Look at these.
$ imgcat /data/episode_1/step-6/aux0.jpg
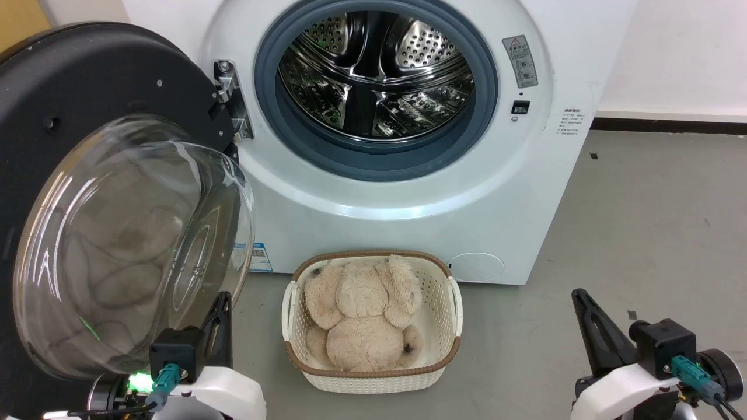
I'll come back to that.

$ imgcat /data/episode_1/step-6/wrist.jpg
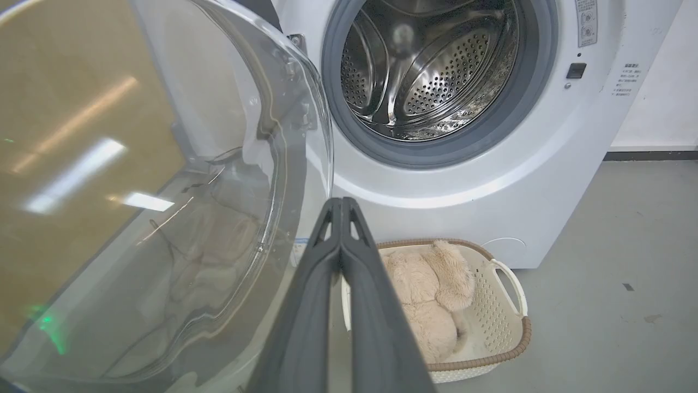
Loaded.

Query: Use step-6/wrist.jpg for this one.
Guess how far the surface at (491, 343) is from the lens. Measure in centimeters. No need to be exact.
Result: roughly 46 centimetres
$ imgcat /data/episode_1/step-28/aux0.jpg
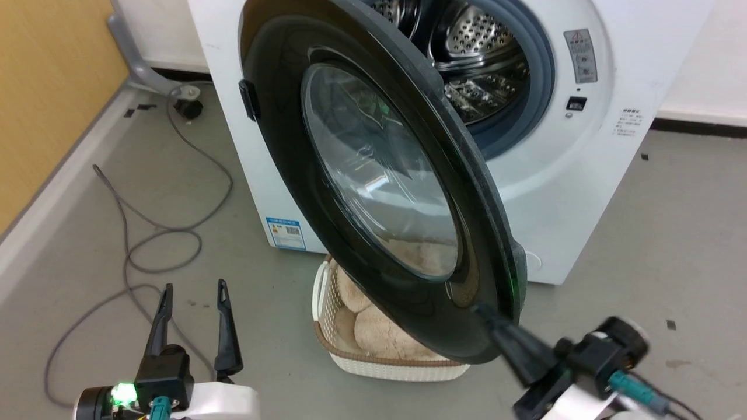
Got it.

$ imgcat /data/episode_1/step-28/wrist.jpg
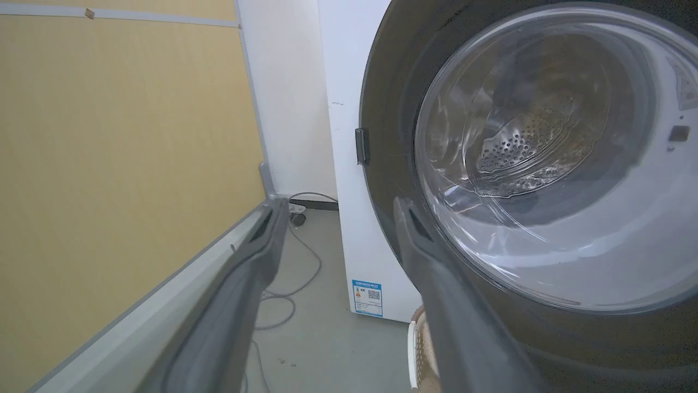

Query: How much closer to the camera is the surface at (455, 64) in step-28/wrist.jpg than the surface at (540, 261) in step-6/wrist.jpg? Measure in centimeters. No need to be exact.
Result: 24 centimetres
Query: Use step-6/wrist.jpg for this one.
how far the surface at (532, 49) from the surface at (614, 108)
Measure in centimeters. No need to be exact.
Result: roughly 16 centimetres
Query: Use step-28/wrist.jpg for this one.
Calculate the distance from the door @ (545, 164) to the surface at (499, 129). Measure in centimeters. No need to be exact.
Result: roughly 9 centimetres
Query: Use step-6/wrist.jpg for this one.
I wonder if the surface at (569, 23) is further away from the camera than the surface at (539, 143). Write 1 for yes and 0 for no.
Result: 0
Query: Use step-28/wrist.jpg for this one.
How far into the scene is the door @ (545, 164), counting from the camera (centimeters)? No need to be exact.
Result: roughly 43 centimetres
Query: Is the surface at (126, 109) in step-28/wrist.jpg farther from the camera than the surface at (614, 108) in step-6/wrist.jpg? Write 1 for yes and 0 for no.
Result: 1
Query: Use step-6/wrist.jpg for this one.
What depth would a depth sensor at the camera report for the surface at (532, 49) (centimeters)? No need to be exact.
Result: roughly 37 centimetres
